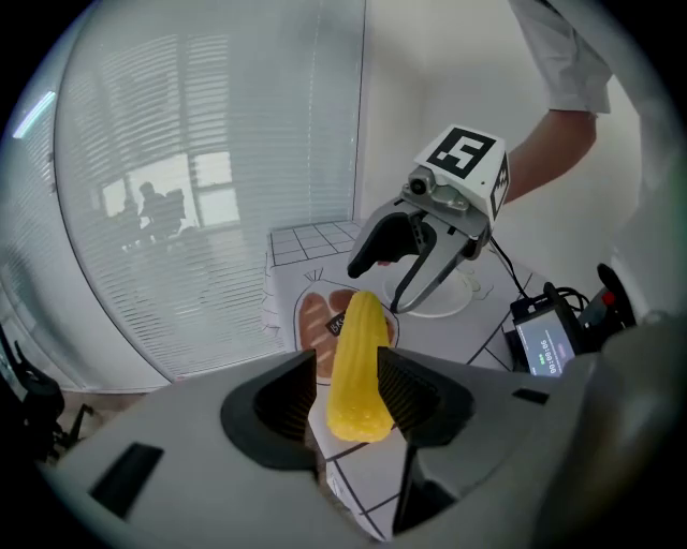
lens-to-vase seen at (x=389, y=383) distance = Not found
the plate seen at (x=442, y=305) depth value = 0.218m
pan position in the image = Can't see any pan
